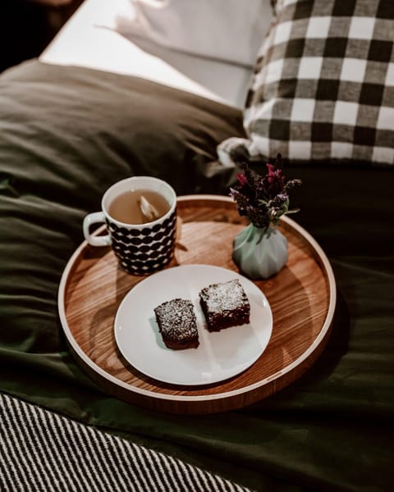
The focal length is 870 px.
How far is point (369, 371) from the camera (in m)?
0.996
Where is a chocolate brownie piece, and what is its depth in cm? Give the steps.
Pixel: (225, 305)
Endpoints: (199, 302), (249, 307)
Apparent span = sqrt((249 - 199)**2 + (307 - 302)**2) = 50 px
True span ~ 5.8 cm
Distance = focal length * true span / apparent span = 870 * 5.8 / 50 = 100.9 cm
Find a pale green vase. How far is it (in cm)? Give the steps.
Pixel: (259, 252)
Endpoints: (233, 250), (286, 253)
Apparent span = sqrt((286 - 233)**2 + (253 - 250)**2) = 53 px
True span ~ 6.6 cm
Distance = focal length * true span / apparent span = 870 * 6.6 / 53 = 108.3 cm
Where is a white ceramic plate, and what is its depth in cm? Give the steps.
Pixel: (212, 345)
Endpoints: (115, 322), (269, 334)
Apparent span = sqrt((269 - 115)**2 + (334 - 322)**2) = 154 px
True span ~ 18.0 cm
Distance = focal length * true span / apparent span = 870 * 18.0 / 154 = 101.7 cm
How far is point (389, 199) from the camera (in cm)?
118.4
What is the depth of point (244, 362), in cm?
98.8
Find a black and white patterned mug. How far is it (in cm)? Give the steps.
Pixel: (137, 223)
Endpoints: (135, 176), (139, 274)
Apparent span = sqrt((139 - 135)**2 + (274 - 176)**2) = 98 px
True span ~ 12.0 cm
Distance = focal length * true span / apparent span = 870 * 12.0 / 98 = 106.5 cm
